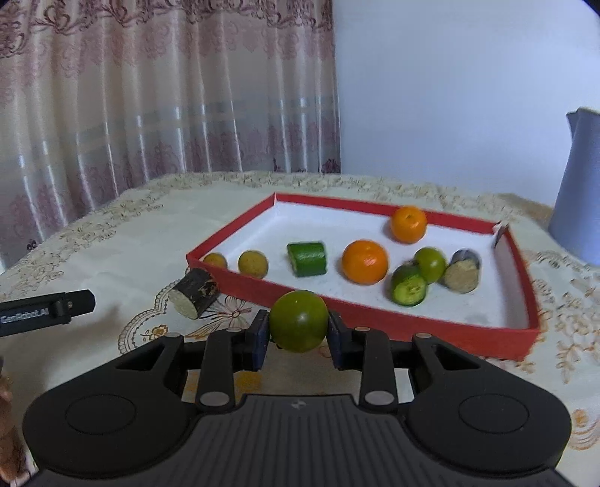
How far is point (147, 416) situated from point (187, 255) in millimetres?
224

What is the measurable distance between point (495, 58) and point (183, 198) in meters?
1.046

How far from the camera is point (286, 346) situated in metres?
0.124

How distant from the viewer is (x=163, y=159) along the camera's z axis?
79.0 cm

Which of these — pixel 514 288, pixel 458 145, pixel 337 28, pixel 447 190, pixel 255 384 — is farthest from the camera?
pixel 337 28

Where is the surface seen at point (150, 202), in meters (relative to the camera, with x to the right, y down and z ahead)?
(-0.299, -0.097, 0.506)

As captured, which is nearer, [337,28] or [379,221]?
[379,221]

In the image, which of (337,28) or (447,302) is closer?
(447,302)

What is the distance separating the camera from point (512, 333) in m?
0.146

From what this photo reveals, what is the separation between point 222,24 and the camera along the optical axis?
2.225ft

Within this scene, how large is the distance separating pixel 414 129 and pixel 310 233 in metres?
0.874

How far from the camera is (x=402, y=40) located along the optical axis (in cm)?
79.7

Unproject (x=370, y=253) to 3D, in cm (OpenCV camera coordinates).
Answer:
(6.5, 0.3, 24.7)

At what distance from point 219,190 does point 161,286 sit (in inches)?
11.46

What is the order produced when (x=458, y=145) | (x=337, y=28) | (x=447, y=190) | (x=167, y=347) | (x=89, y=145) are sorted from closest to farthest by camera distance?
(x=167, y=347)
(x=447, y=190)
(x=89, y=145)
(x=458, y=145)
(x=337, y=28)

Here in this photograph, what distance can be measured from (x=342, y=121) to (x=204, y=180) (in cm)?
83.4

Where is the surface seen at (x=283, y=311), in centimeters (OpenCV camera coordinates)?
(-0.7, 2.8, 12.5)

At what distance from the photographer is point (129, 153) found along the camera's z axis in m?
0.716

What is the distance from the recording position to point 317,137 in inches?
47.23

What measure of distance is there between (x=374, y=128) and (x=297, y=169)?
0.382 meters

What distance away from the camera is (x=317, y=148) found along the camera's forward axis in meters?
1.224

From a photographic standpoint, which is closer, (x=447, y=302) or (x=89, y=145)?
(x=447, y=302)

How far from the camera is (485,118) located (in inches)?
29.22
